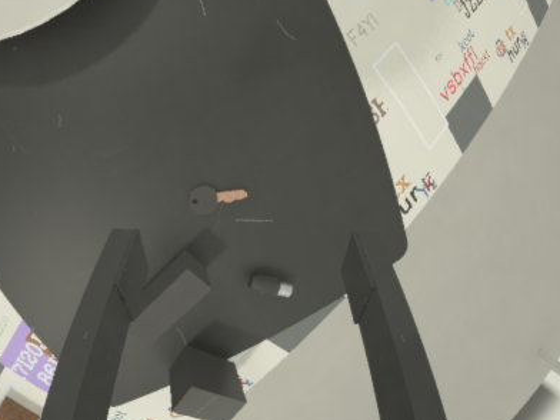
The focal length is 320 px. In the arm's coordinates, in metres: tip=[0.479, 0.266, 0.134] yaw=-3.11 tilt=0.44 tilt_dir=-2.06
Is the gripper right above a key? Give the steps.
Key: at (212, 197)
Spot straight below the gripper: (204, 181)
Offset right in the image ≈ 0.005 m
Offset up in the image ≈ -0.012 m
Image right, in the arm's axes = (cos(yaw), sin(yaw)) = (cos(-3.11), sin(-3.11)) = (-1.000, -0.032)
Image up, in the arm's axes = (-sin(yaw), cos(yaw)) = (0.032, -1.000)
Move = offset right · image right + offset up · image up = 0.005 · (-1.000, -0.032) + (-0.012) · (0.032, -1.000) = (-0.005, 0.012) m
Target = tip + move = (0.479, 0.266) + (-0.005, 0.012) = (0.474, 0.278) m
Length of the move = √((-0.005)² + 0.012²) = 0.013 m
Lined up (within 0.02 m)? 0.013 < 0.02, so yes
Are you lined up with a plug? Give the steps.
Plug: at (269, 286)
Spot straight below the gripper: (204, 181)
Offset right in the image ≈ 0.046 m
Offset up in the image ≈ -0.083 m
Image right, in the arm's axes = (cos(yaw), sin(yaw)) = (cos(-3.11), sin(-3.11)) = (-1.000, -0.032)
Image up, in the arm's axes = (-sin(yaw), cos(yaw)) = (0.032, -1.000)
Move = offset right · image right + offset up · image up = 0.046 · (-1.000, -0.032) + (-0.083) · (0.032, -1.000) = (-0.049, 0.082) m
Target = tip + move = (0.479, 0.266) + (-0.049, 0.082) = (0.430, 0.348) m
Length of the move = √((-0.049)² + 0.082²) = 0.096 m
Lined up (within 0.02 m)? 0.096 ≥ 0.02, so no
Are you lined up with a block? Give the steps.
Block: at (205, 386)
Spot straight below the gripper: (204, 181)
Offset right in the image ≈ -0.012 m
Offset up in the image ≈ -0.149 m
Image right, in the arm's axes = (cos(yaw), sin(yaw)) = (cos(-3.11), sin(-3.11)) = (-1.000, -0.032)
Image up, in the arm's axes = (-sin(yaw), cos(yaw)) = (0.032, -1.000)
Move = offset right · image right + offset up · image up = -0.012 · (-1.000, -0.032) + (-0.149) · (0.032, -1.000) = (0.007, 0.149) m
Target = tip + move = (0.479, 0.266) + (0.007, 0.149) = (0.486, 0.415) m
Length of the move = √(0.007² + 0.149²) = 0.149 m
Lined up (within 0.02 m)? 0.149 ≥ 0.02, so no
